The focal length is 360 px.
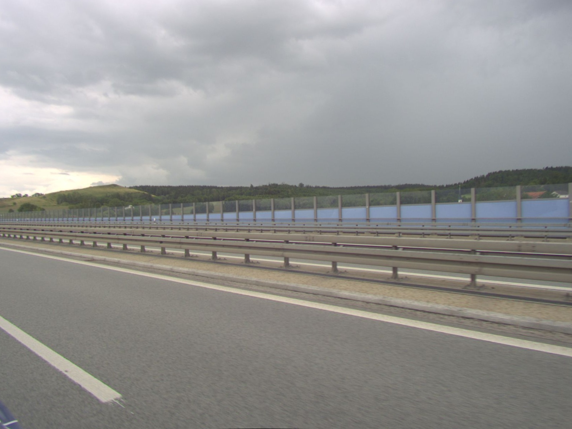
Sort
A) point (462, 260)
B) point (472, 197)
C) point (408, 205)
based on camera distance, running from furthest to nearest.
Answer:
point (408, 205), point (472, 197), point (462, 260)

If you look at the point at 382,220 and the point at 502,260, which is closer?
the point at 502,260

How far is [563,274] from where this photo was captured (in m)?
5.23

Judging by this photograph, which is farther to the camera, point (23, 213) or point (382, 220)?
point (23, 213)

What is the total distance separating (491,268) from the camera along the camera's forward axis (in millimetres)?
5747

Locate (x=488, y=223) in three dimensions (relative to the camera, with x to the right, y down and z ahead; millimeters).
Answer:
(9912, 414, 18123)

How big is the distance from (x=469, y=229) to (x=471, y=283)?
13612 millimetres

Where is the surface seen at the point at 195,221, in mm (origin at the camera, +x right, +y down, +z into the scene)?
(-8877, 668, 34317)

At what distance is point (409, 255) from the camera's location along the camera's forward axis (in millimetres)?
6539

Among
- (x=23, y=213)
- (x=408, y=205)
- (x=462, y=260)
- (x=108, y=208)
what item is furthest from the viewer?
(x=23, y=213)

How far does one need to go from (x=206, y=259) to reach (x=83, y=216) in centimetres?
4833

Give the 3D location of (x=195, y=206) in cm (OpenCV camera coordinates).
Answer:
(-888, -81, 3432)

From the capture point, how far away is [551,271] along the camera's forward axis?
533 cm

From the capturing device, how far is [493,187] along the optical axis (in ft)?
63.0

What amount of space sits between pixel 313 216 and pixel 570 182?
14.2 m

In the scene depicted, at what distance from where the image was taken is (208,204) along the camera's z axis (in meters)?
33.2

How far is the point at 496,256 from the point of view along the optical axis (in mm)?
5745

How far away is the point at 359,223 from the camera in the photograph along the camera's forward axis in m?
22.3

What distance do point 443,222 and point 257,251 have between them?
1396 cm

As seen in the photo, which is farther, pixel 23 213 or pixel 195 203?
pixel 23 213

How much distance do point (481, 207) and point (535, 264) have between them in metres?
15.5

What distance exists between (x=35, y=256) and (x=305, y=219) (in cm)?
1714

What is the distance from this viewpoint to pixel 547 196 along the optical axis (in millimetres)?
17805
